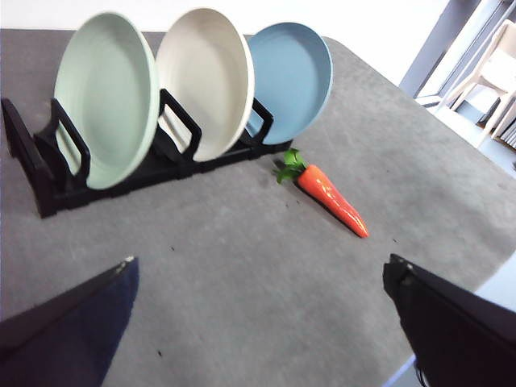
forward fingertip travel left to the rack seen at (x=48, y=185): 259 millimetres
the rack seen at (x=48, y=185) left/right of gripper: left
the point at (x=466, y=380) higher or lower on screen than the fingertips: lower
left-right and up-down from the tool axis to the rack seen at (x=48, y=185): 231 millimetres left, 58 millimetres down
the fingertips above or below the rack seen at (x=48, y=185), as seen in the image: below
